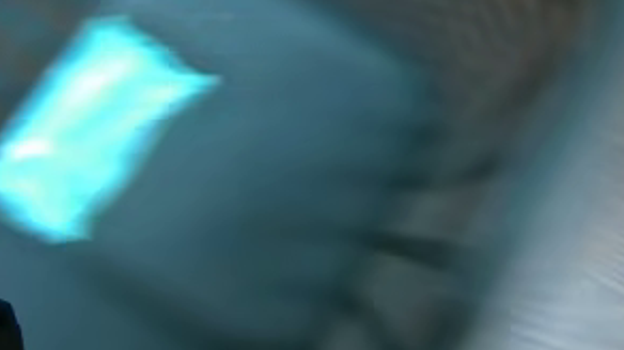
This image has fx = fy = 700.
Operator: The point at (398, 133) — depth? No need to be exact. Say it as you would aloud.
Robot: Forty-three centimetres.
Operator: Which is closer to the camera if you compare the point at (364, 158) and the point at (531, 176)?
Robot: The point at (531, 176).
Operator: Where along the depth axis is the point at (95, 225), counting from the camera? No need to be exact. Say it as you would aloud.
Robot: Forty-four centimetres.
Operator: distance from camera to the point at (163, 344)? No need to be exact. Say it as you would aloud.
Robot: Forty-three centimetres.
Operator: Find the real distance, not the image one, between the point at (95, 225) and the point at (364, 158). No need to be exact. Say it as you would aloud.
Robot: Seventeen centimetres.
